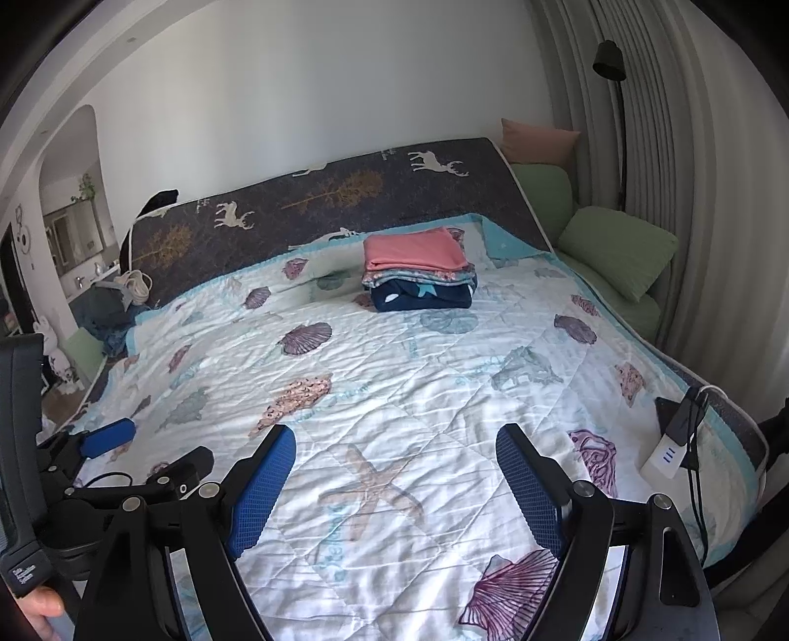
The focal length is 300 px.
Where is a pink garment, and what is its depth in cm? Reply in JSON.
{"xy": [434, 248], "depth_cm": 53.9}
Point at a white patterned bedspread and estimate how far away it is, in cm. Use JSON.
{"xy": [395, 533], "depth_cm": 24.4}
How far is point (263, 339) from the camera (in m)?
0.535
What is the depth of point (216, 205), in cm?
108.8
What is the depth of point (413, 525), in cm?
24.9
